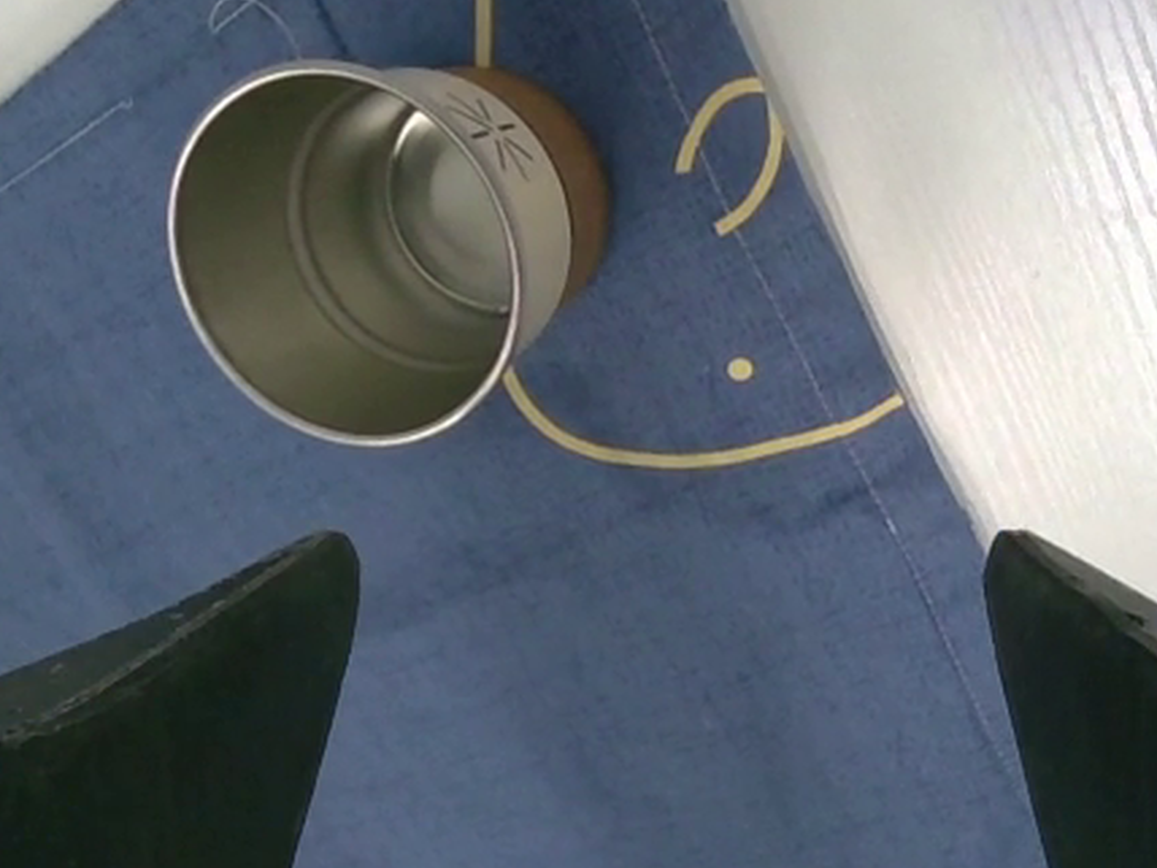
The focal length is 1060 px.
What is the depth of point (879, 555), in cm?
29.2
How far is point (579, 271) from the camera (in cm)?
25.5
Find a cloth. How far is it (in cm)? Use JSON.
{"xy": [674, 766], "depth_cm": 33.3}
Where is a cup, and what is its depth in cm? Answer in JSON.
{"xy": [379, 231], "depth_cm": 27.9}
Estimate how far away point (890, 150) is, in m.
0.26
